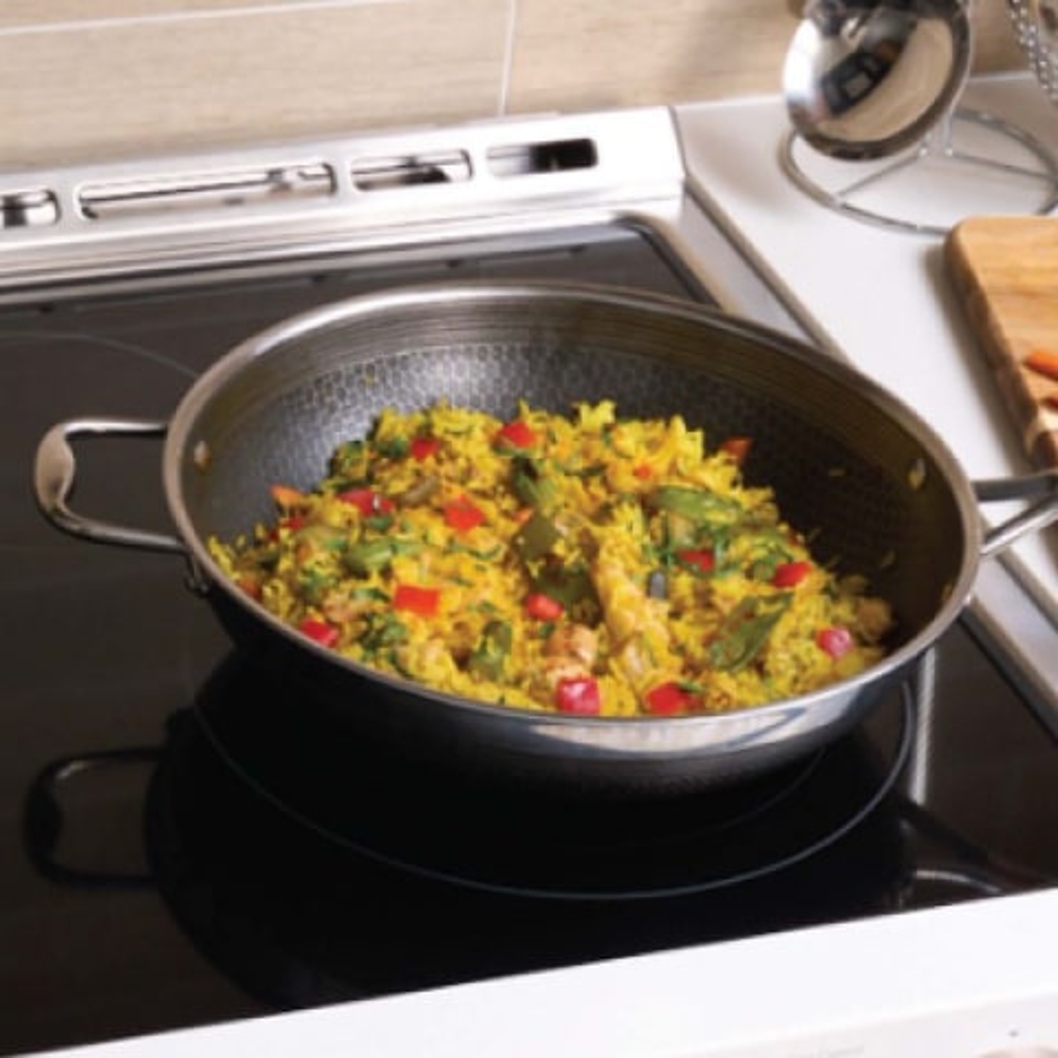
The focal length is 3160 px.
### Please give distance of the pan rim @ (567, 294) from the stir fry food @ (560, 567). Measure in mm. Roughly is fine.
141 millimetres

### Please give distance of point (911, 58) from point (702, 757). Measure in mm. Roughly is fine.
521 millimetres

### Please give distance of point (437, 657) from point (638, 858). Measure in mm. Roughly is fine.
102 millimetres

### From the camera's point of view, which is nearer: the pan rim or point (702, 757)?
point (702, 757)

### Does point (911, 58) or point (437, 657) sit farther from the camera?
point (911, 58)

### I need to know if the stir fry food is closer than 800 millimetres to the camera.
no

